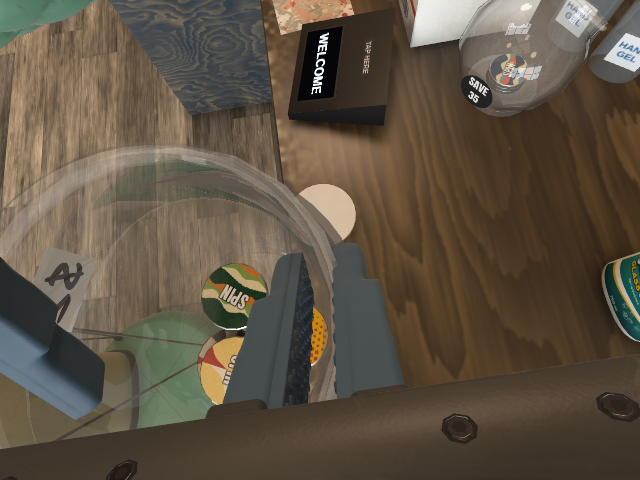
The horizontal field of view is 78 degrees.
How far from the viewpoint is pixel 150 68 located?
1.91 meters

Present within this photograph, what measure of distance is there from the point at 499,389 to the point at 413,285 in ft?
1.64

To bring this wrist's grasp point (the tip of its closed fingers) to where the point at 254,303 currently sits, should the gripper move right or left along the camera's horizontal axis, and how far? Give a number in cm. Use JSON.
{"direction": "left", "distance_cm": 2.1}

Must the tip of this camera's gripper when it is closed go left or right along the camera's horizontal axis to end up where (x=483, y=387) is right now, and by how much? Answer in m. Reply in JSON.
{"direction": "right", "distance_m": 0.024}

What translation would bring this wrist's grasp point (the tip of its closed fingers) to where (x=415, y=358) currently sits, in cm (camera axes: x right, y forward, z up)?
(12.5, 36.8, -14.4)

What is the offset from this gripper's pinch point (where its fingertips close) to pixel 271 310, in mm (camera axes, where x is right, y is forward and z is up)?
(-15, -38, -9)

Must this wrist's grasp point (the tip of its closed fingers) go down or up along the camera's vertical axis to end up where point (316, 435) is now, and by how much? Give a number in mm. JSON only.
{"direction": "down", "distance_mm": 17}

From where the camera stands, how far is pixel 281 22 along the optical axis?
681mm

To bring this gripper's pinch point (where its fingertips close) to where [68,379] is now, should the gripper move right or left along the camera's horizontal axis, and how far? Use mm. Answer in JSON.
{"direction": "left", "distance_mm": 79}

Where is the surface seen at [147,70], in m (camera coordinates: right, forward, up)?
(-0.835, 1.909, 0.821)

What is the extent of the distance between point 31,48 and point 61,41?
159 millimetres

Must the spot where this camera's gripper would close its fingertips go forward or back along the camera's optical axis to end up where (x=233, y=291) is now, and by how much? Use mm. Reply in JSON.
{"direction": "forward", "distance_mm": 176}

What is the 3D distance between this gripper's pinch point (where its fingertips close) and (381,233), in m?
0.43

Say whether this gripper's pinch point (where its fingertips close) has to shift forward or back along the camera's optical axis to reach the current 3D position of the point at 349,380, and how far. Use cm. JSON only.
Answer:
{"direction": "back", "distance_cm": 6.8}

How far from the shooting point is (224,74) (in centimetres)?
159.7

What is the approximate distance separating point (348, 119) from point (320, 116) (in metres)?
0.04

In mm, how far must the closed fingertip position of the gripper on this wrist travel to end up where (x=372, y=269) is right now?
411

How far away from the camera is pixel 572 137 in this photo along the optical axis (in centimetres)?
58.2

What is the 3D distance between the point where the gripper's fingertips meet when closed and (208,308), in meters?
0.20

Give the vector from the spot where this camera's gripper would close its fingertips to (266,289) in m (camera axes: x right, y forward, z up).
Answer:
(-0.046, 0.177, -0.029)
